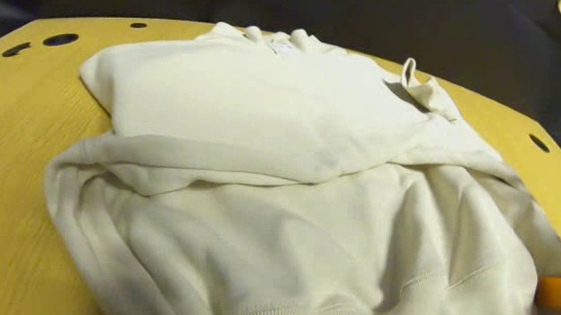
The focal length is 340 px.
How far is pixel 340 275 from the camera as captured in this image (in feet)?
0.523

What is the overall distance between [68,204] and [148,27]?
388mm

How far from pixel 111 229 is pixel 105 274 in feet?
0.094

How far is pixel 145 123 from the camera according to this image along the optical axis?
0.709 ft

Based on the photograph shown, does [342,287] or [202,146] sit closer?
[342,287]

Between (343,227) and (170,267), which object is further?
(343,227)

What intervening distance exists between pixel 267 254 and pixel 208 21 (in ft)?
1.488

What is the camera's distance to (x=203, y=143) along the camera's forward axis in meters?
0.188

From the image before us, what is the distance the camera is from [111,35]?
394mm

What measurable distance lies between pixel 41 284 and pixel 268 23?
490 mm

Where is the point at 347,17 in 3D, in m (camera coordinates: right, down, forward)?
(0.116, -0.246, 0.469)

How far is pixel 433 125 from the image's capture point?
0.282 metres

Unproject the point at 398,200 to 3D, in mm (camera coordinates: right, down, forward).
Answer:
(83, 30, 219)

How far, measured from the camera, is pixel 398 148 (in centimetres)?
25.0

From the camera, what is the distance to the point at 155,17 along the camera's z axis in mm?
463

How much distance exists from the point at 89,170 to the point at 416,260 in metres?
0.199

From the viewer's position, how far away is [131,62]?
26.1 cm

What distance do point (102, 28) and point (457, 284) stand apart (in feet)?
1.755

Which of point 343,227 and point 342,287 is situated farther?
point 343,227

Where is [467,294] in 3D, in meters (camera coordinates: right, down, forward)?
(0.120, 0.085, 0.163)

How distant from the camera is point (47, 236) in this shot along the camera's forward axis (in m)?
0.143
